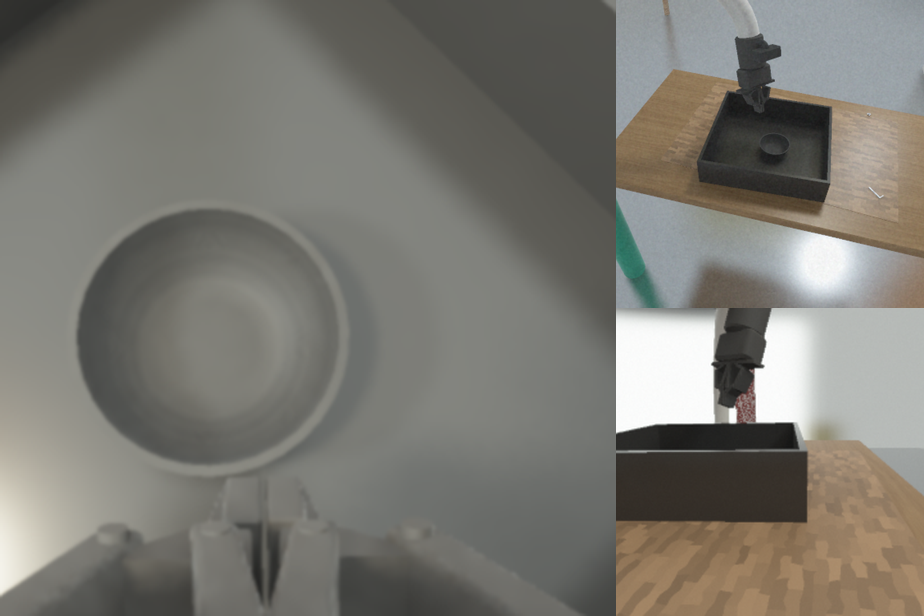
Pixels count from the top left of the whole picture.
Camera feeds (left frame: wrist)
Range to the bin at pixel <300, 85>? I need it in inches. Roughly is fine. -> approximately 11 in
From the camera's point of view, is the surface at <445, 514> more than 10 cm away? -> yes
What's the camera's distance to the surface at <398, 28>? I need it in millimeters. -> approximately 299 mm
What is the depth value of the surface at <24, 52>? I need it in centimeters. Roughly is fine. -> approximately 28 cm
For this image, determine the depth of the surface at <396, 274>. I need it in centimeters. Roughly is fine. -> approximately 28 cm
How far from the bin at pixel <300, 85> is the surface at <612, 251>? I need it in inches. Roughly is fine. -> approximately 5 in
